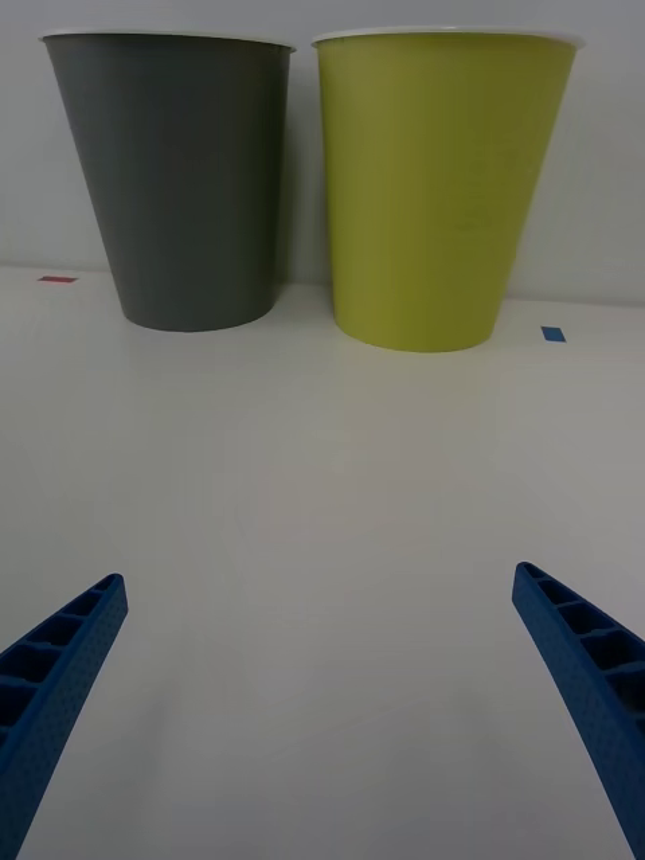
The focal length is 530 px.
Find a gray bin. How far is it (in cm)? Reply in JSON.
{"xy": [182, 165], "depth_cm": 41.3}
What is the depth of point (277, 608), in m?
0.236
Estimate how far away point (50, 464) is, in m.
0.323
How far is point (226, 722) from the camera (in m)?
0.193
